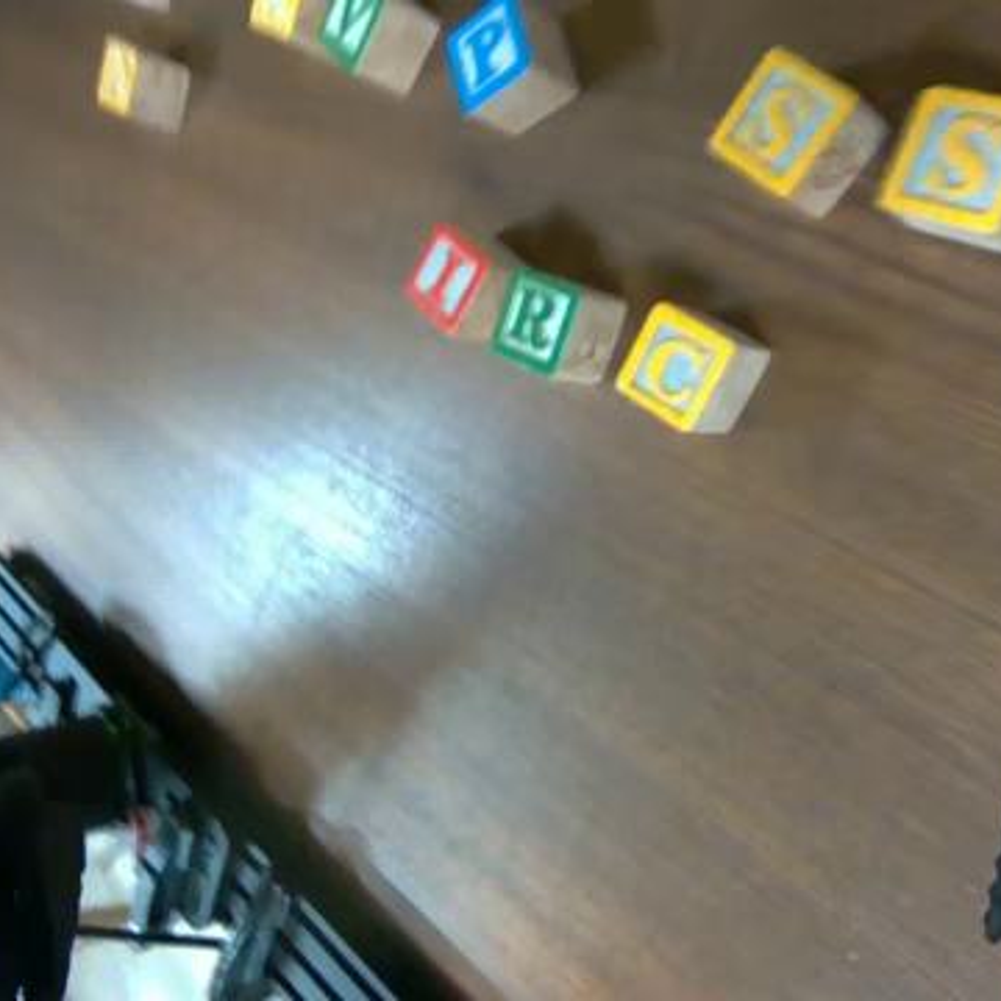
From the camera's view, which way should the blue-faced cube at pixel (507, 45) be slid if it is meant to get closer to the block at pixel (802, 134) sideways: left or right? right
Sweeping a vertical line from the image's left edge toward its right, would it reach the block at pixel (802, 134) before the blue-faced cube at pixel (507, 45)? no
